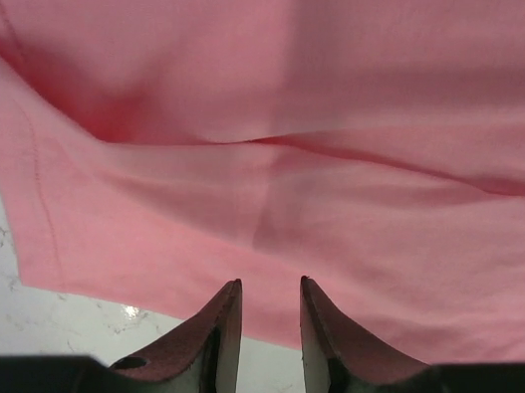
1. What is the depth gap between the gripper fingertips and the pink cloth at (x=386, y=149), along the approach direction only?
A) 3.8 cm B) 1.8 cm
A)
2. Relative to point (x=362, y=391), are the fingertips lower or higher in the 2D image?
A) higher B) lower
A)
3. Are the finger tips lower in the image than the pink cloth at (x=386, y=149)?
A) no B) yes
B)
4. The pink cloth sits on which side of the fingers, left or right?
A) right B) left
A)
